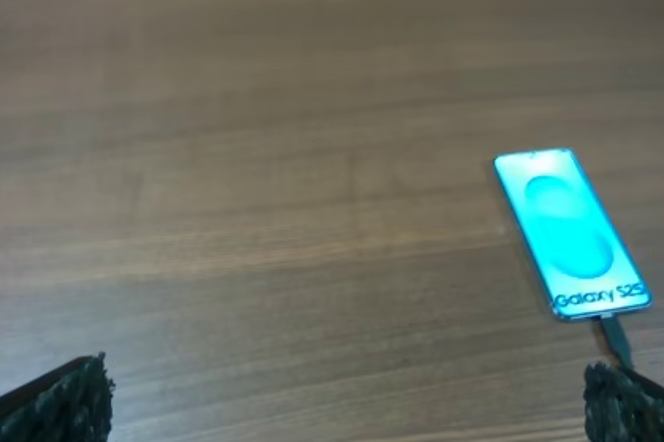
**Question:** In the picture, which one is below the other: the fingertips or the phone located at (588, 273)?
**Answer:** The fingertips

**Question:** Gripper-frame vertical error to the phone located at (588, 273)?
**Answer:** Down 12.9 centimetres

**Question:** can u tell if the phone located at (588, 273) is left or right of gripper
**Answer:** Right

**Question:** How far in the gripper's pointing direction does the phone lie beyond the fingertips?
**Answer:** 23.2 centimetres

